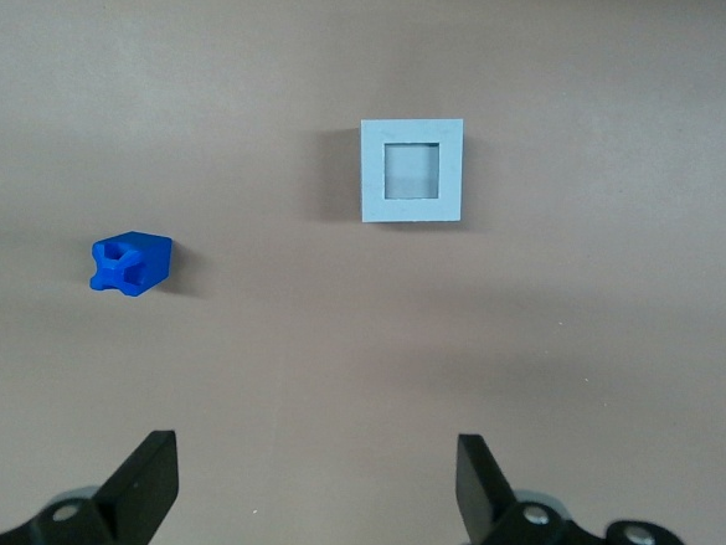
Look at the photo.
viewer distance to pixel <565, 459> (mm): 585
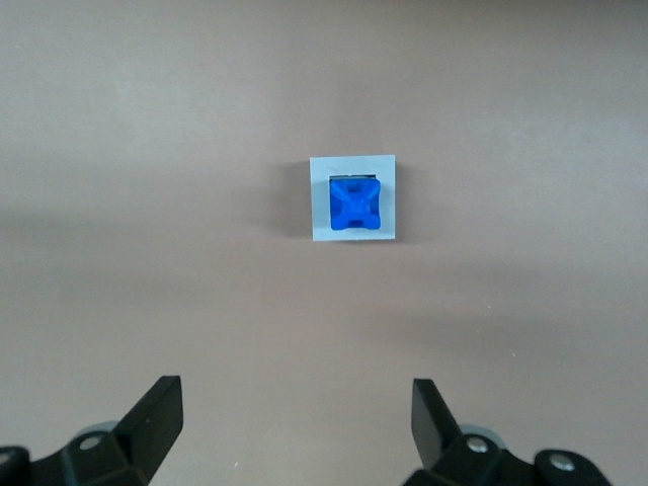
viewer distance to pixel <296, 456> (mm): 568
